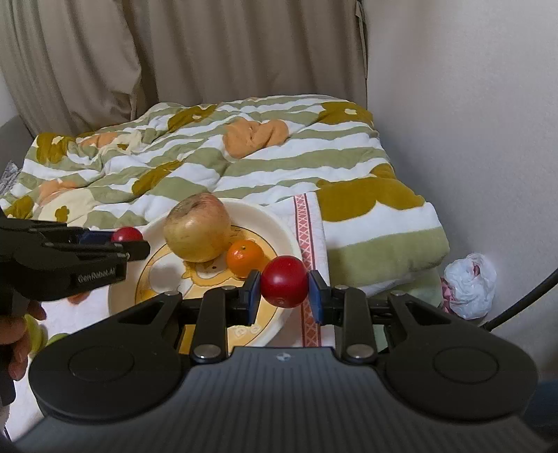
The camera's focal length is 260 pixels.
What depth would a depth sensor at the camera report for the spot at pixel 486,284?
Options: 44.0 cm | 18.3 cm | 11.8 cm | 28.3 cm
44.0 cm
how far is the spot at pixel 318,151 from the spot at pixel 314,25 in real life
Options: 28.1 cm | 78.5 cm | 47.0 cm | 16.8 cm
78.5 cm
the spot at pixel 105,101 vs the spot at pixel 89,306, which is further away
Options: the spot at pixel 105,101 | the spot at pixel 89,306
the spot at pixel 105,101
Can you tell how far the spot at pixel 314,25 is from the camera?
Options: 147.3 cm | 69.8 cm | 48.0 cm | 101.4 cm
101.4 cm
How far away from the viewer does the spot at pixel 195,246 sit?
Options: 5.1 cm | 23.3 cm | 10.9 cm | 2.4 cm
23.3 cm
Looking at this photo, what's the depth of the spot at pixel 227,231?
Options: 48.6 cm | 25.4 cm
25.4 cm
